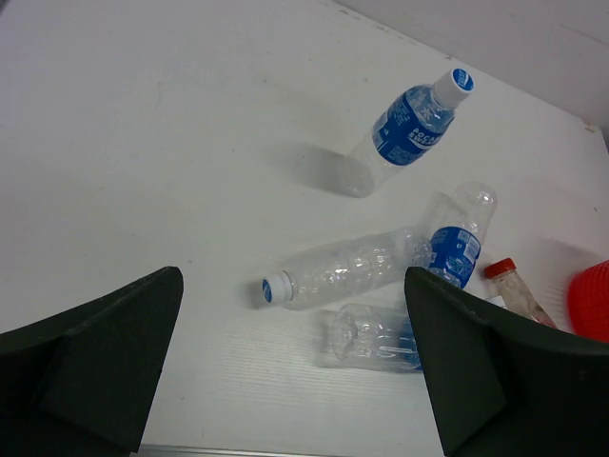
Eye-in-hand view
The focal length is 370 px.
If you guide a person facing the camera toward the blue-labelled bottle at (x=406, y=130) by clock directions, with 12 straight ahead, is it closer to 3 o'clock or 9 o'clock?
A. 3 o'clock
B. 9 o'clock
B
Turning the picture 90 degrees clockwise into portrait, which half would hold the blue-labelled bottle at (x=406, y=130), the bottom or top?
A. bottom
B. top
A
